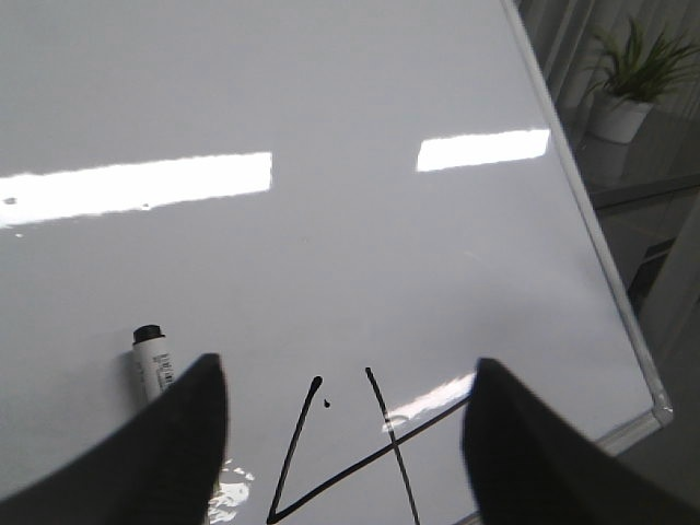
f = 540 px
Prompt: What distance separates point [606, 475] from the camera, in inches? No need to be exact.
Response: ~3 in.

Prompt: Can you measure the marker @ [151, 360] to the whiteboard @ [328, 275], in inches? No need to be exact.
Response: ~5 in.

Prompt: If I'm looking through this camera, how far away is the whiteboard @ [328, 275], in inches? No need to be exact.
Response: ~14 in.

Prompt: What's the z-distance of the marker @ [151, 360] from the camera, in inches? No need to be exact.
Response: ~11 in.

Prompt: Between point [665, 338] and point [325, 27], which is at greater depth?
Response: Point [665, 338].

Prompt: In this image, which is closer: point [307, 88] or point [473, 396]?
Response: Point [473, 396].

